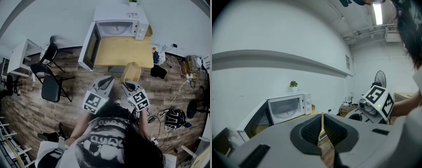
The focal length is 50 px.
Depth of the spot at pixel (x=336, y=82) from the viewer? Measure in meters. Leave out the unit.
1.602

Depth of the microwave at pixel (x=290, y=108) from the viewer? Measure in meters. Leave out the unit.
0.646

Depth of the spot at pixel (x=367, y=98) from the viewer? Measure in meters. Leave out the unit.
0.129

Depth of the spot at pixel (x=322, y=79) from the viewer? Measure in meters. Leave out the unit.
1.215

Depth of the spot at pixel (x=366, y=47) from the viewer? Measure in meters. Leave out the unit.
1.841

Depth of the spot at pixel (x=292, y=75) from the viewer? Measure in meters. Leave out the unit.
0.815

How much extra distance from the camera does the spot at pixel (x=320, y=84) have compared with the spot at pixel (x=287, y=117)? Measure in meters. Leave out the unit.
0.724

